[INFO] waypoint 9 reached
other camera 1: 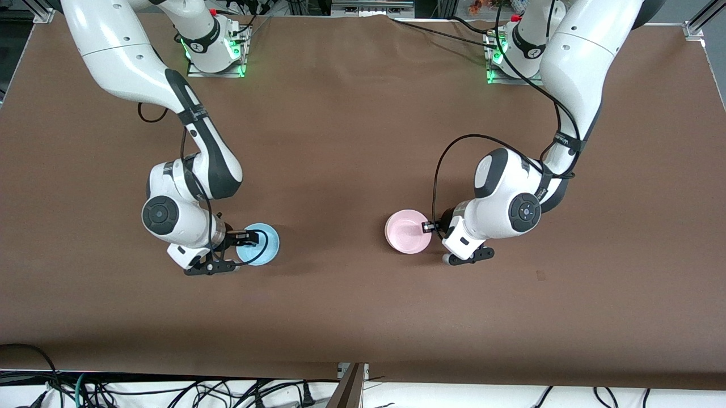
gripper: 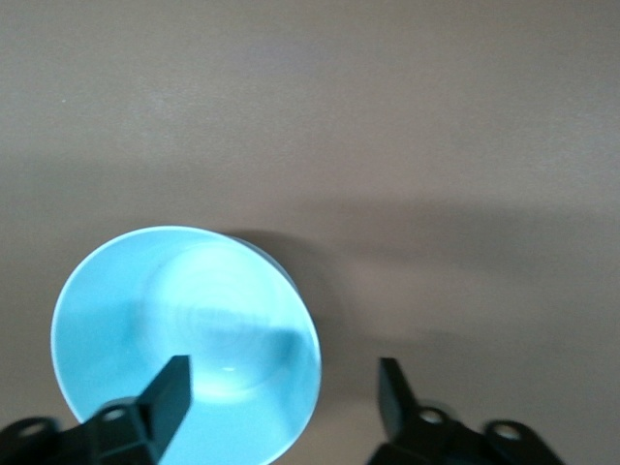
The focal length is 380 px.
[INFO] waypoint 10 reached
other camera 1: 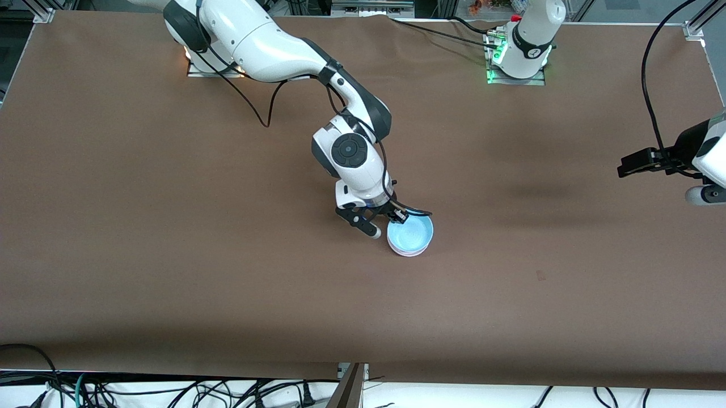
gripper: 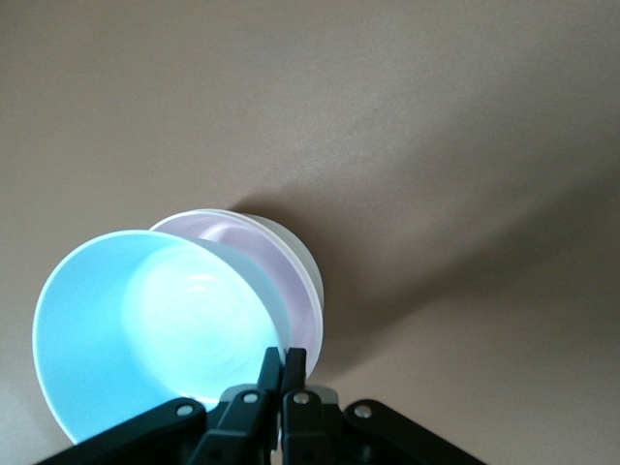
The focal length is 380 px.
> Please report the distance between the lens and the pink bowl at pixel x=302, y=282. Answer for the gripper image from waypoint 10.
The distance from the camera to the pink bowl at pixel x=302, y=282 comes out to 212 mm.
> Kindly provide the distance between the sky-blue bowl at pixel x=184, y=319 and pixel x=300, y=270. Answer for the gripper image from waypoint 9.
Measured in 3D, the distance from the sky-blue bowl at pixel x=184, y=319 to pixel x=300, y=270 is 67 mm.
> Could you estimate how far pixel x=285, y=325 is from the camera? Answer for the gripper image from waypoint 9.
Pixel x=285, y=325 is at a depth of 192 mm.
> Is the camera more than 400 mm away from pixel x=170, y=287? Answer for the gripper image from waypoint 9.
no
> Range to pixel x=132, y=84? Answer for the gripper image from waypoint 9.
The distance from the camera to pixel x=132, y=84 is 181 mm.
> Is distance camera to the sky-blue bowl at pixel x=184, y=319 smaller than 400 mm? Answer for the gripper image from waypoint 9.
yes
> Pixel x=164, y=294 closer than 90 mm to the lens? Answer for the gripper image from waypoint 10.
no
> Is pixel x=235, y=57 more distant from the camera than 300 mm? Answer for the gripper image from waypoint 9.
no
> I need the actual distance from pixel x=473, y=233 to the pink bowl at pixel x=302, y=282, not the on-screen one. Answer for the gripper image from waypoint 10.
The Euclidean distance from pixel x=473, y=233 to the pink bowl at pixel x=302, y=282 measures 97 mm.
